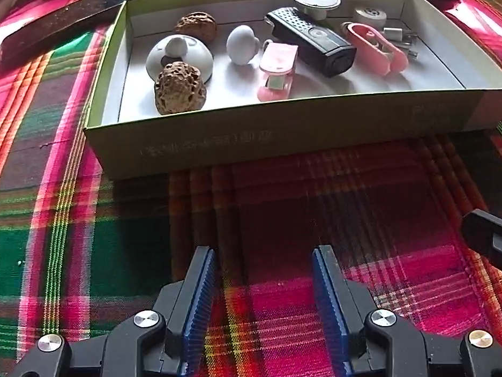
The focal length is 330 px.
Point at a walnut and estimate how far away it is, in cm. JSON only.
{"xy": [180, 91], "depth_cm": 15.3}
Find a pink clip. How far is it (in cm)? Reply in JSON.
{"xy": [376, 52], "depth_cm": 19.7}
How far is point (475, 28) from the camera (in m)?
0.28
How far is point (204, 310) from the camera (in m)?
0.09
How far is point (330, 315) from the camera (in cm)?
8.6
